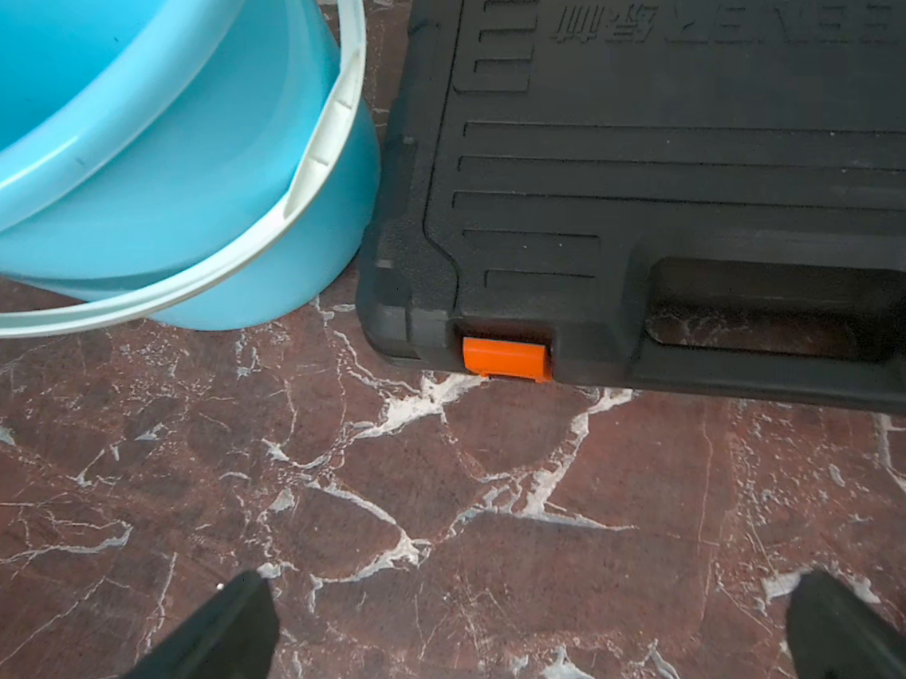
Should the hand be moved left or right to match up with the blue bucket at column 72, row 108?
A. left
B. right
A.
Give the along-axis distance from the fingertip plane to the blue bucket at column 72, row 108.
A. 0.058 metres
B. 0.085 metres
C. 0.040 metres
B.
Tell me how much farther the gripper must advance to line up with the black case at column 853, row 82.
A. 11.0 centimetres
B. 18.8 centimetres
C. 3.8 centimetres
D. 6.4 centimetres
B.
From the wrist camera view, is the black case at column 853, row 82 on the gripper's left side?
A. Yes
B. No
B.
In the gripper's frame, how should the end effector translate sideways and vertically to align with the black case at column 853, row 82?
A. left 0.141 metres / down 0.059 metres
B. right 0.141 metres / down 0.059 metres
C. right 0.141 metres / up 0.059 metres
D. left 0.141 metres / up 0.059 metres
C.
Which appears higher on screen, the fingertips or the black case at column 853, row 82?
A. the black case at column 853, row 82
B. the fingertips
A.
